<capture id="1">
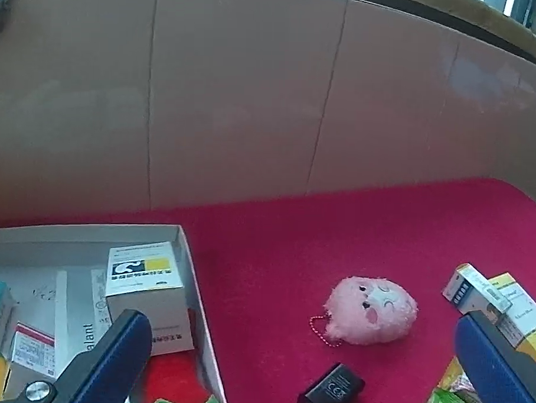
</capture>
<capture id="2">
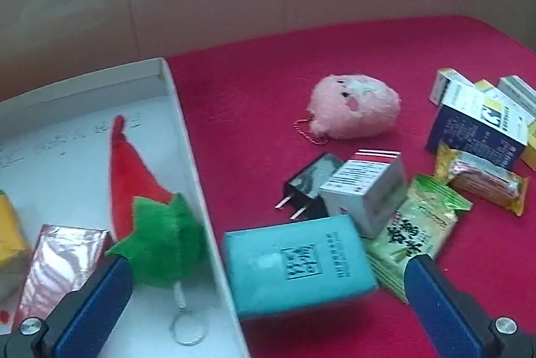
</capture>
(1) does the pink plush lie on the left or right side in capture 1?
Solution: right
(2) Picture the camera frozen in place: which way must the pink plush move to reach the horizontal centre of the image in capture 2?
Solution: left
